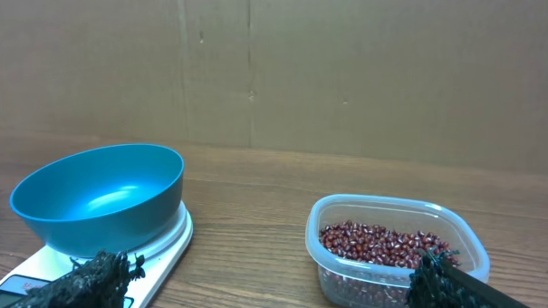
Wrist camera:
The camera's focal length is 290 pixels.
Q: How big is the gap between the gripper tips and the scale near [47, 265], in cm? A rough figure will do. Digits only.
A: 33
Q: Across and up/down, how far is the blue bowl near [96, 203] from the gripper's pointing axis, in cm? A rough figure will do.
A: left 23 / down 13
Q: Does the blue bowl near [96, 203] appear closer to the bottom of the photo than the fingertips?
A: no
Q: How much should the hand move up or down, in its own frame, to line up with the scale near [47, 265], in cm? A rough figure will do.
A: down 16
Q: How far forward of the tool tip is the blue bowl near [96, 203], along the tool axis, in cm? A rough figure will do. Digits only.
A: 25
